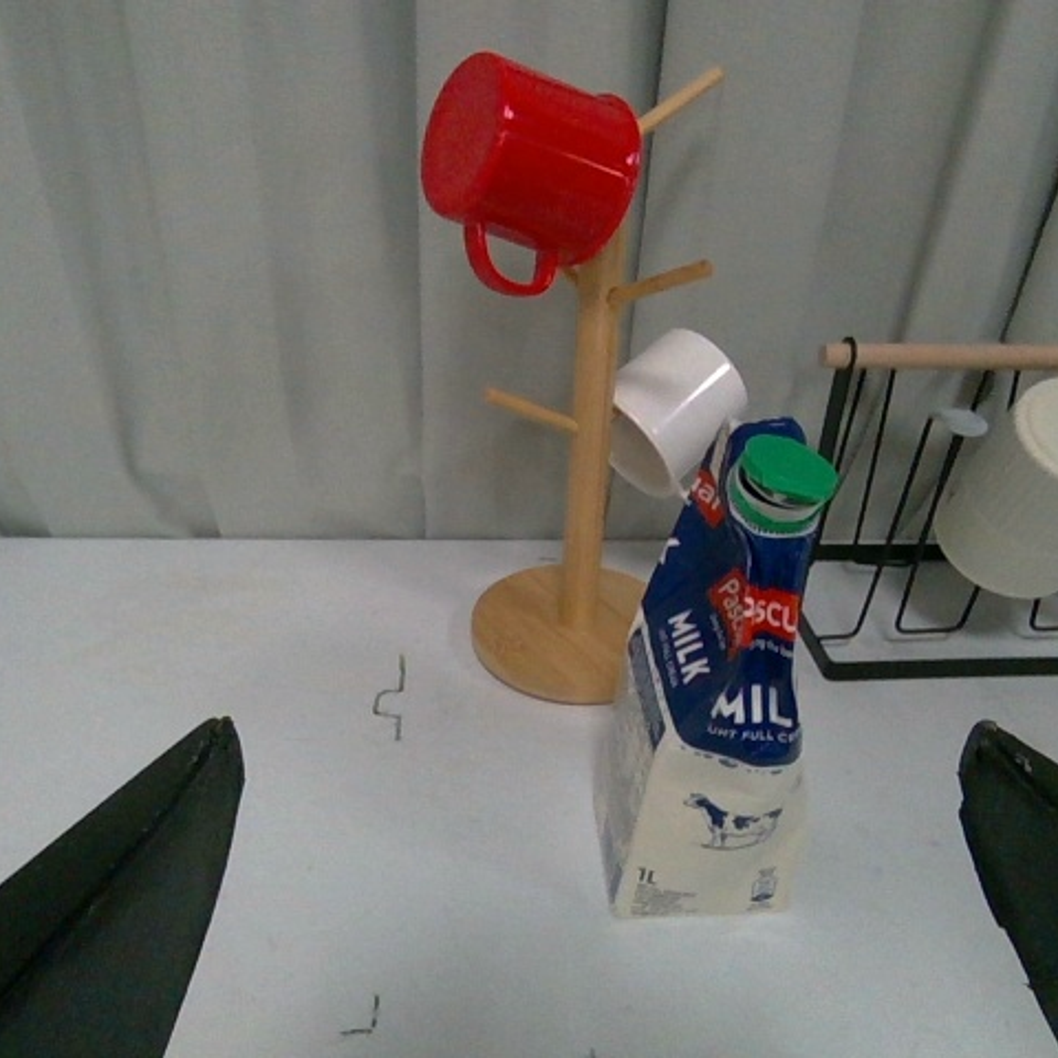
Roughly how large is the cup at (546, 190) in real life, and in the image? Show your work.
Actual size ≈ 9.0 cm
Edges: (423, 147), (623, 217)
Size in pixels = sqrt((623 - 423)^2 + (217 - 147)^2) = 212 px
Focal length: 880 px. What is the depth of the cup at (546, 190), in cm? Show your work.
Distance = focal length * actual size / size in pixels = 880 * 9.0 / 212 = 37.4 cm
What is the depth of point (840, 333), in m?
0.535
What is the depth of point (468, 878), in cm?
38.7
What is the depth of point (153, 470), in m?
0.581
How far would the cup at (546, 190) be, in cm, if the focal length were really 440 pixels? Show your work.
Distance = focal length * actual size / size in pixels = 440 * 9.0 / 212 = 18.7 cm
